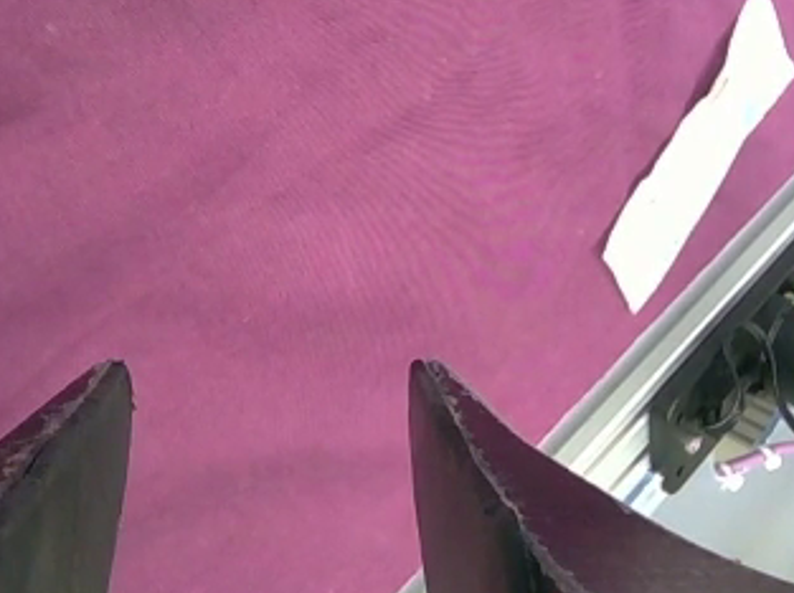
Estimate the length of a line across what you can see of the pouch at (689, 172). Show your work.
True size ≈ 12.9 cm
Edge pixels: (620, 289), (779, 24)
Size in the image = √((779 − 620)² + (289 − 24)²) = 309 px
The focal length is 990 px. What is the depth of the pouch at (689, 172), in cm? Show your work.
Distance = focal length × true size ÷ size in the image = 990 × 12.9 ÷ 309 = 41.3 cm
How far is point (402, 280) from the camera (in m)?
0.291
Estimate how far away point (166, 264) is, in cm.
22.8
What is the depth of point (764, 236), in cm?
48.8
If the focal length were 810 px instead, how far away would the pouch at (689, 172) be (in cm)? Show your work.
Distance = focal length × true size ÷ size in the image = 810 × 12.9 ÷ 309 = 33.8 cm
